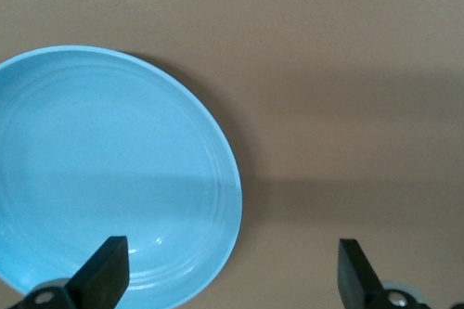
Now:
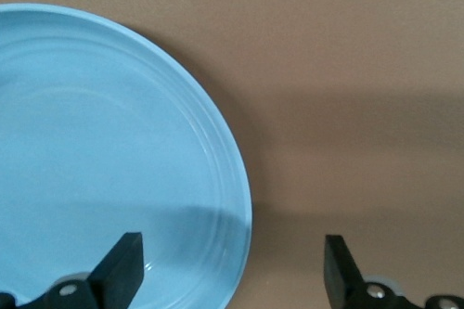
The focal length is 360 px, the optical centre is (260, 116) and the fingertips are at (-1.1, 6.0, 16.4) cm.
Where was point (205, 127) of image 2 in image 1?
[198, 121]
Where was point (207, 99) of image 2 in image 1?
[197, 102]
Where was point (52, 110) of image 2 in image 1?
[79, 122]
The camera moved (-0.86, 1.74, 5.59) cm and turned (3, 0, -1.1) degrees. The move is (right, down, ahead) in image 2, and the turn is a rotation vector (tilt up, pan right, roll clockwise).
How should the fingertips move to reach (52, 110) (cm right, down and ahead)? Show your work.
Match in image 1: (79, 122)
Lens distortion: small
With the camera's turn undone = (79, 122) rotated by (-3, 0, 1.1) degrees = (78, 137)
Disparity in y = 137 − 110 = 27 px
Pixels from centre = 137 − 116 = 21 px
Depth = (focal length × move down − pixels from centre × move ahead) / disparity = (360 × 1.74 − 21 × 5.59) / 27 = (626.4 − 117.39) / 27 = 509.01 / 27 = 18.9 cm
Right of the camera = (x − centre x) × depth / focal length = (52 − 260) × 18.9 / 360 = -10.9 cm
Down from the camera = (y − centre y) × depth / focal length = (110 − 116) × 18.9 / 360 = -0.3 cm
Offset = (right, down, depth) − fingertips = (-10.9, -0.3, 18.9) − (-1.1, 6.0, 16.4) = (-9.8, -6.3, 2.5) cm
Would closing now pinch that exact spot? no
